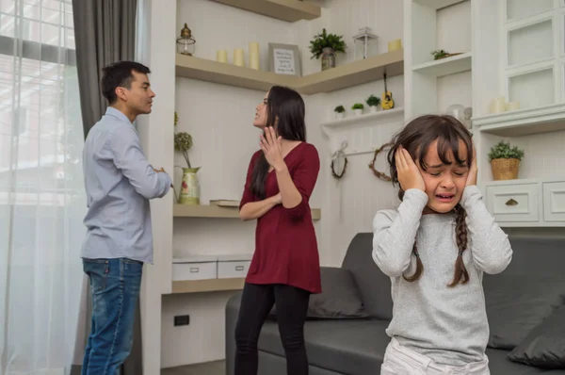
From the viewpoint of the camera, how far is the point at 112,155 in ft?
7.52

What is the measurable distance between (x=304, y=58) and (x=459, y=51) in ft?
4.17

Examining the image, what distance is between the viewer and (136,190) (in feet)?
7.66

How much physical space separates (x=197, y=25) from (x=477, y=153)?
2039 millimetres

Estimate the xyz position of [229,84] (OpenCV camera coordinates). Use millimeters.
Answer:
(-358, -694, 4051)

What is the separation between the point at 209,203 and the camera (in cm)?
388

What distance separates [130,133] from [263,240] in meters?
0.67

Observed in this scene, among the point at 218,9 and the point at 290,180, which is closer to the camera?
the point at 290,180

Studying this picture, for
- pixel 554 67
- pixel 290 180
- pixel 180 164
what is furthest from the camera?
pixel 180 164

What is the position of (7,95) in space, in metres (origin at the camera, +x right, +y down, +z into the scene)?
(-1.38, -0.46, 3.01)

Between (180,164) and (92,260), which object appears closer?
(92,260)

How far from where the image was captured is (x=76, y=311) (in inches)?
126

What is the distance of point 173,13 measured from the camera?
3.51 metres

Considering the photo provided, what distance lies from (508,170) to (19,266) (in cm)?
243

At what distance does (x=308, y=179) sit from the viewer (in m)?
2.18

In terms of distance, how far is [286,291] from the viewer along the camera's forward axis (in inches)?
82.0

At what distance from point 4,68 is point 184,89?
1.13m

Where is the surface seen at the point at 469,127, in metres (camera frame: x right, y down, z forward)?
(0.97, -0.31, 3.11)

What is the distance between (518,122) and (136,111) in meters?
1.69

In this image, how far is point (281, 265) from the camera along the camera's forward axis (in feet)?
6.84

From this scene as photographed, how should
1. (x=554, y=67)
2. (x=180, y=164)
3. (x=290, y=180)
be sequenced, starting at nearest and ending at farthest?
(x=290, y=180) → (x=554, y=67) → (x=180, y=164)

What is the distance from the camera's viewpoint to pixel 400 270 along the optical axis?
1.20 m
